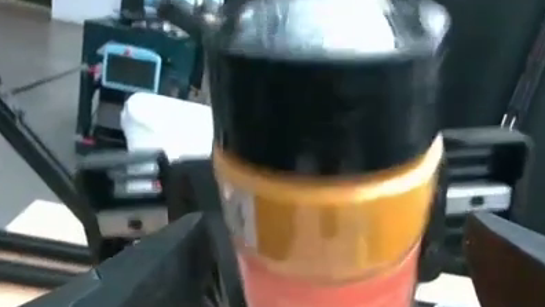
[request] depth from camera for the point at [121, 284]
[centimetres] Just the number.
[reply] 7.1
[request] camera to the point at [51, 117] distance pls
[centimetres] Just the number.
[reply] 282.0
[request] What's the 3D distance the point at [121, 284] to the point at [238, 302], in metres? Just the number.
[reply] 0.060
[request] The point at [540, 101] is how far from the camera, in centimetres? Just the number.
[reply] 108.2
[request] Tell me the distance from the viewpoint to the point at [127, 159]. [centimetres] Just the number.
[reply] 17.6
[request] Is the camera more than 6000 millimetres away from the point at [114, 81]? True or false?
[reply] False.
